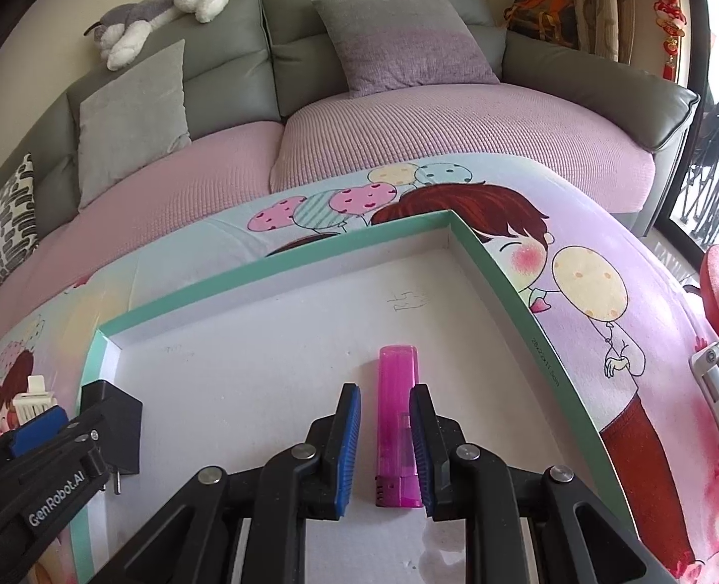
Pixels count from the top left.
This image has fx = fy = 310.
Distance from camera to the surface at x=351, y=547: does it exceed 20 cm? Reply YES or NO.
NO.
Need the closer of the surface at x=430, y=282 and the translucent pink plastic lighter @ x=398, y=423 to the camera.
translucent pink plastic lighter @ x=398, y=423
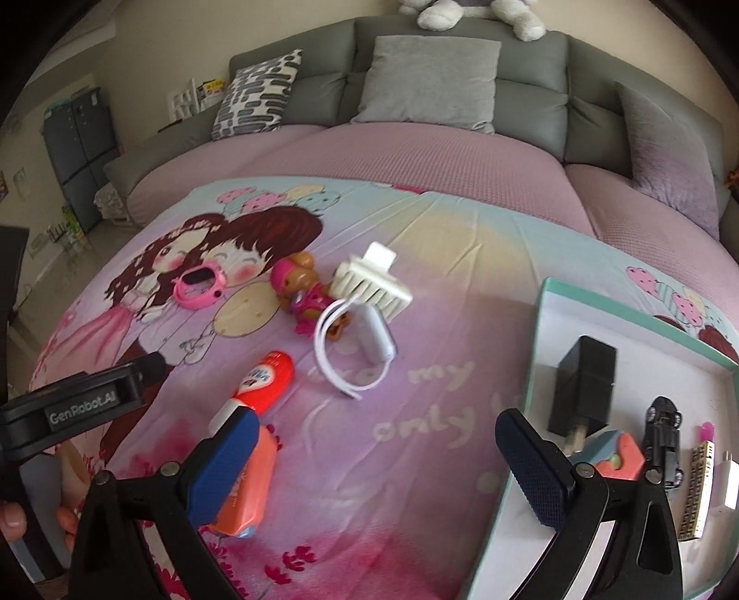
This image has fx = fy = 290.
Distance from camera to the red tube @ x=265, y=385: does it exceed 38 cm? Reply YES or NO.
NO.
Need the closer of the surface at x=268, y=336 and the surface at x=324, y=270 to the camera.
surface at x=268, y=336
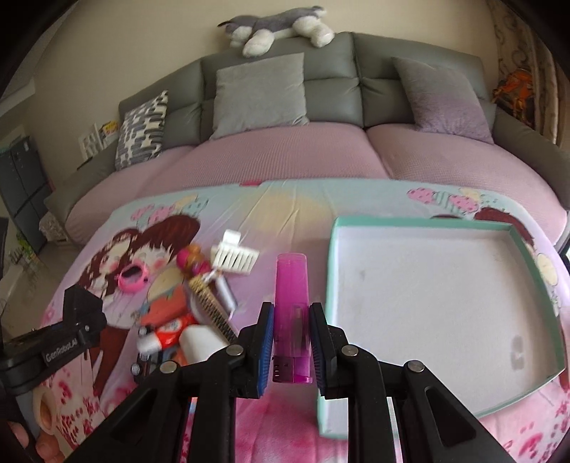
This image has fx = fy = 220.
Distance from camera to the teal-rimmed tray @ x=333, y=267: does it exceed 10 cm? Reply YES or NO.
YES.
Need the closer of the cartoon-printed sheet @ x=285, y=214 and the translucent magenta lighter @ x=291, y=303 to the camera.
translucent magenta lighter
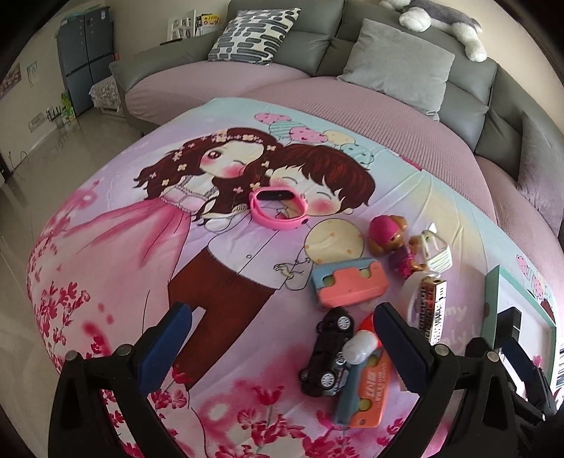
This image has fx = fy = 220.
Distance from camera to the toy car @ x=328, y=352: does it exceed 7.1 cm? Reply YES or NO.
YES.
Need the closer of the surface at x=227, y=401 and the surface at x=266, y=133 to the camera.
surface at x=227, y=401
